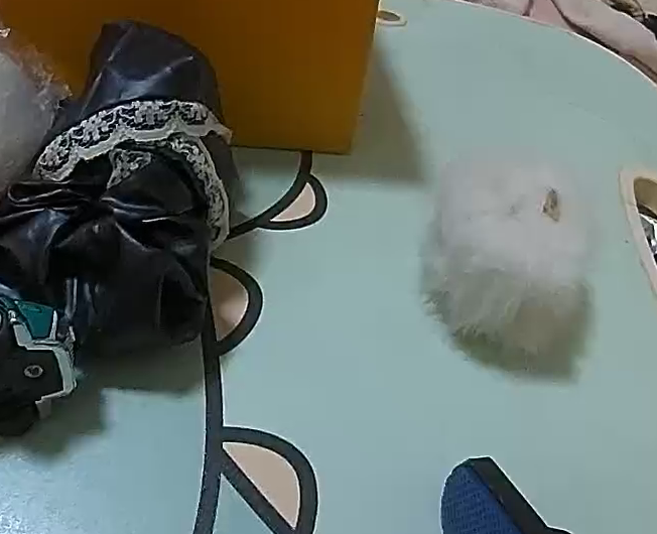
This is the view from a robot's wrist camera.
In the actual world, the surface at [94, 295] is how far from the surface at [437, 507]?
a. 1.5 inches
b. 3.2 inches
b
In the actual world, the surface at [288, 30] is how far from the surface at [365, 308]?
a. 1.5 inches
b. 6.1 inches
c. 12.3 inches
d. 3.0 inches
d
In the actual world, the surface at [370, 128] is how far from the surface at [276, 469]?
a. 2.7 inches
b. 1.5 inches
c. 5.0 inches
c
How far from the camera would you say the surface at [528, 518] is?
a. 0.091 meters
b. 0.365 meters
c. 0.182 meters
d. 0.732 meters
a
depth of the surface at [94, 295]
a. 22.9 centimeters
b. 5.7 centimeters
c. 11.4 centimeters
c
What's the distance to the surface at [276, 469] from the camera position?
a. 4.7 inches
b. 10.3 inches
a
